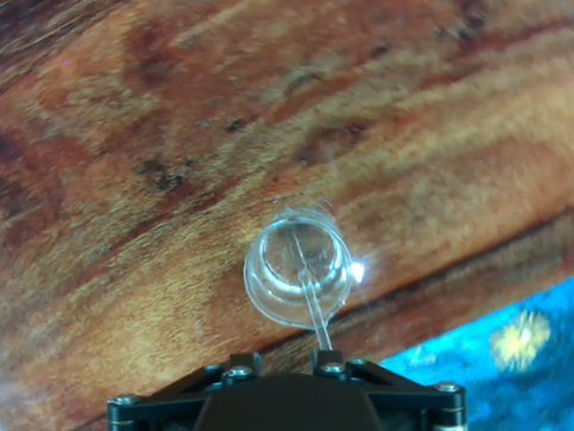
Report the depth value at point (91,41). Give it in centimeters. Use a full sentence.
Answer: Point (91,41) lies at roughly 51cm from the camera.
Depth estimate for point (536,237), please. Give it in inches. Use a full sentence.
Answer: The distance from the camera to point (536,237) is 20in.
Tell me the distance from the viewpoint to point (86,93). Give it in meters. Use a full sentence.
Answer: Looking through the camera, point (86,93) is about 0.52m away.
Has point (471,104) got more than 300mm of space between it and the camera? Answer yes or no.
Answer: Yes.
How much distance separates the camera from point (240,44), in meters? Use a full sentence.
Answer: Point (240,44) has a depth from the camera of 0.50m.
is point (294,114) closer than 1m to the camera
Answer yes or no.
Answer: Yes.
